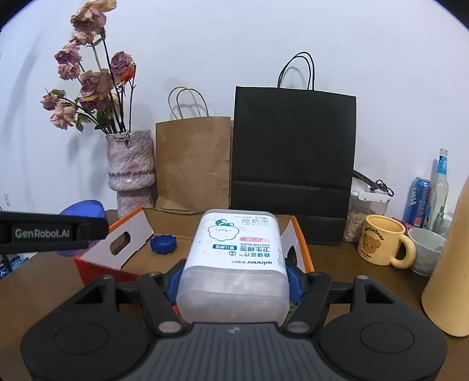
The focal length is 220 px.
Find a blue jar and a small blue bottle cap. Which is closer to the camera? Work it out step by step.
Blue jar: at (83, 209), depth ≈ 17.7 cm
Small blue bottle cap: at (163, 242), depth ≈ 40.9 cm
Compare the depths: 17.7 < 40.9
Closer: blue jar
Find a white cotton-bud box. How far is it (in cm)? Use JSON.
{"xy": [234, 264], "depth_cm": 11.4}
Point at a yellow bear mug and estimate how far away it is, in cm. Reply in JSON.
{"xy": [381, 243], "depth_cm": 35.5}
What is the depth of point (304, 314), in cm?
6.4
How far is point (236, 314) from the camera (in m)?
0.102
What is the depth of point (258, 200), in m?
0.459
